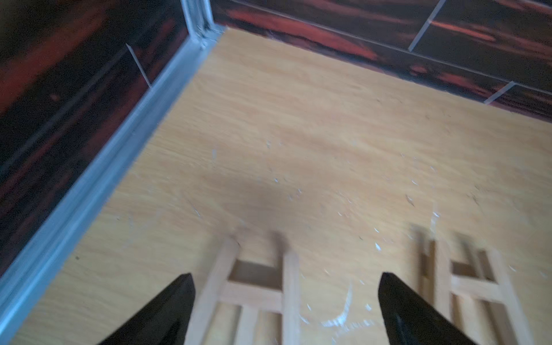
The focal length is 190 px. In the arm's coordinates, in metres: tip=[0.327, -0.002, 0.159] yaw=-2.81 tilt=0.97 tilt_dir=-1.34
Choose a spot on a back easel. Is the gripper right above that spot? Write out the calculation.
Back easel: at (256, 298)
Going straight down, the gripper lands at: (265, 285)
Gap right in the picture ≈ -0.010 m
Gap up in the picture ≈ -0.011 m
Picture right, in the arm's axes = (cos(yaw), sin(yaw)) = (cos(-2.81), sin(-2.81)) = (-0.946, -0.326)
Picture up, in the arm's axes = (-sin(yaw), cos(yaw)) = (0.326, -0.946)
Move = gap right × picture right + gap up × picture up = -0.010 × (-0.946, -0.326) + (-0.011) × (0.326, -0.946) = (0.006, 0.014) m
New position = tip + move = (0.327, -0.002) + (0.006, 0.014) = (0.333, 0.012) m
Distance to move = √(0.006² + 0.014²) = 0.015 m
Lined up (within 0.02 m)? 0.015 < 0.02, so yes
